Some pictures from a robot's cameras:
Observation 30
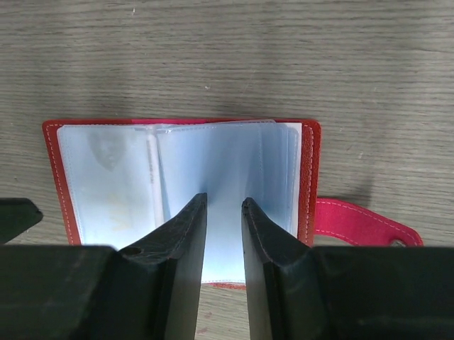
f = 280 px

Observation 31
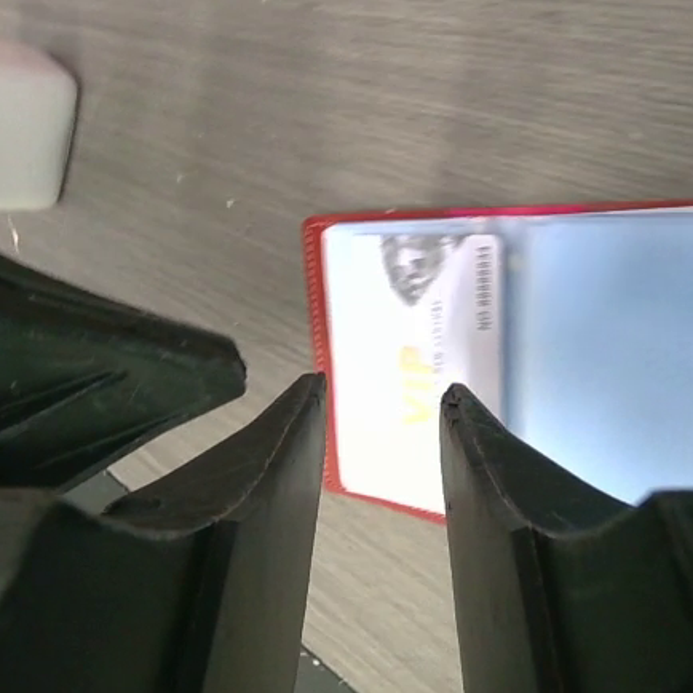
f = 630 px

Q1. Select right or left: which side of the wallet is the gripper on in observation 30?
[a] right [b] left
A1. [a]

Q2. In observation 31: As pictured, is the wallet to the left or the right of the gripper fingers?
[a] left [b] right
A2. [b]

